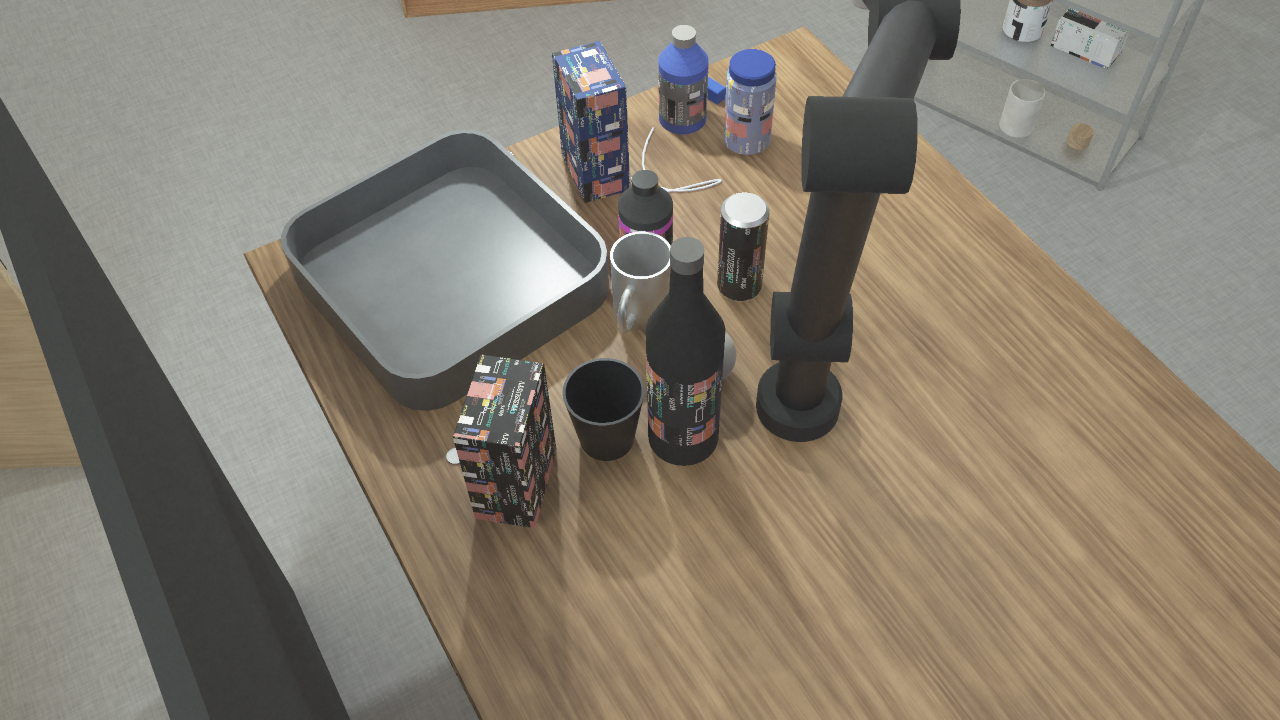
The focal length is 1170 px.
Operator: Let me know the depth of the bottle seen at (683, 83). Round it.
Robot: Close to 5 feet.
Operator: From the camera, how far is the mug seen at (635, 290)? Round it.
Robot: I'd say 4 feet.
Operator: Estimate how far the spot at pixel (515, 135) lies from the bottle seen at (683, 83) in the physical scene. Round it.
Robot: The distance is about 4 feet.
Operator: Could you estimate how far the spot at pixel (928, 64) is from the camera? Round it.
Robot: The camera is 9 feet from the spot at pixel (928, 64).
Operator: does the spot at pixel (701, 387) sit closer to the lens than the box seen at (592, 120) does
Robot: Yes.
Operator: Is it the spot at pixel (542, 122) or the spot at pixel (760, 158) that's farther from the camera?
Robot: The spot at pixel (542, 122) is farther.
